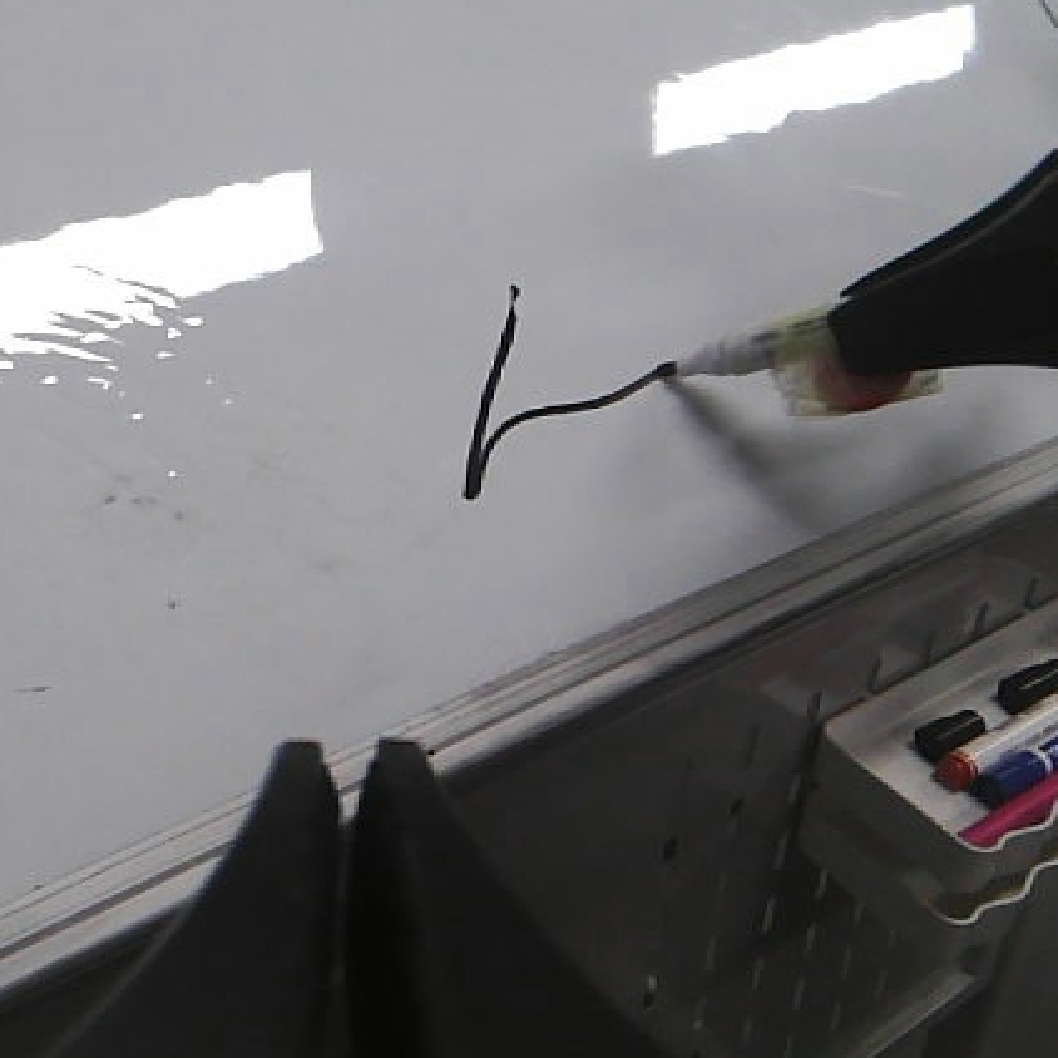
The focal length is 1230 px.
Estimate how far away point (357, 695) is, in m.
0.338
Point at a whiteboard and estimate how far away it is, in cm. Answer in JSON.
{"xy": [26, 292], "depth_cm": 34.3}
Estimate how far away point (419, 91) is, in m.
0.419
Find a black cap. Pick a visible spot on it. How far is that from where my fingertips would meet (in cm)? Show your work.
Where the fingertips would meet: pixel (342, 831), depth ≈ 11.6 cm
Black cap: pixel (951, 730), depth ≈ 56.5 cm
Forward = object depth - fingertip depth = 56.5 - 11.6 = 44.9 cm
Right of the fingertips ≈ 27.4 cm
Down from the fingertips ≈ 8.1 cm
Straight-line distance = √(forward² + right² + down²) = √(44.9² + 27.4² + 8.1²) = 53.2 cm
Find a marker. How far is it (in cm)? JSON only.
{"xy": [1016, 773], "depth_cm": 54.2}
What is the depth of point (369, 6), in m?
0.422
